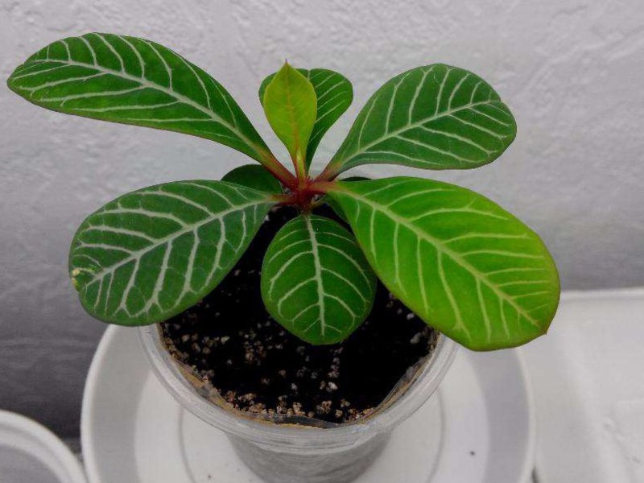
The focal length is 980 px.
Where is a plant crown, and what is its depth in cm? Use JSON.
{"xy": [310, 250], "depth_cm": 28.8}
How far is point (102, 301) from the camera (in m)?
0.26
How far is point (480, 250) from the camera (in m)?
0.26
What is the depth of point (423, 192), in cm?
27.2
